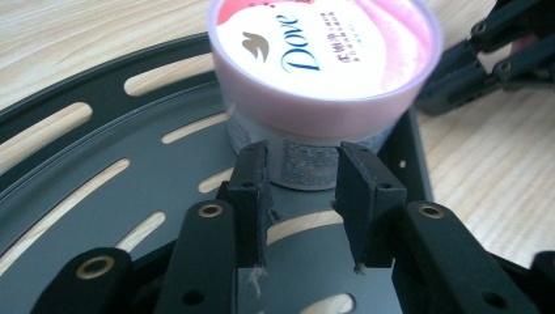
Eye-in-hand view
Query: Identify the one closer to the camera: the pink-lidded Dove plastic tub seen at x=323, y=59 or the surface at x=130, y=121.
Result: The pink-lidded Dove plastic tub seen at x=323, y=59.
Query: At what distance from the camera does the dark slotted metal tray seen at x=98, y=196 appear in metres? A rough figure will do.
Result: 0.15 metres.
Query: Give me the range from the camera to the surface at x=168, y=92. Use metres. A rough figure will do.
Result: 0.18 metres.
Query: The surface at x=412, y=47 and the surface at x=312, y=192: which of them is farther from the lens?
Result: The surface at x=312, y=192.
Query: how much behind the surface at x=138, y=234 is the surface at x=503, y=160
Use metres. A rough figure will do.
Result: 0.03 metres.
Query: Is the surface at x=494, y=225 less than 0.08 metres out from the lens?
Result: No.
